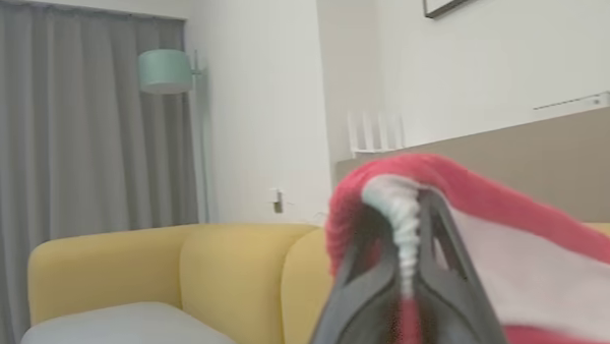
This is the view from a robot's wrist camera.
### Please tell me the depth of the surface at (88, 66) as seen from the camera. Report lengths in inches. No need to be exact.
134in

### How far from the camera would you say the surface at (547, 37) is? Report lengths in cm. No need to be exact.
126cm

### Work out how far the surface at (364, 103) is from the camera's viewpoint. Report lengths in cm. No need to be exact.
190cm

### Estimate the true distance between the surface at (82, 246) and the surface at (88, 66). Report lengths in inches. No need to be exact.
55in

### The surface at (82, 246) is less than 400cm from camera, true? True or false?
true

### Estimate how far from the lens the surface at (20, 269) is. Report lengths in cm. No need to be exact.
316cm

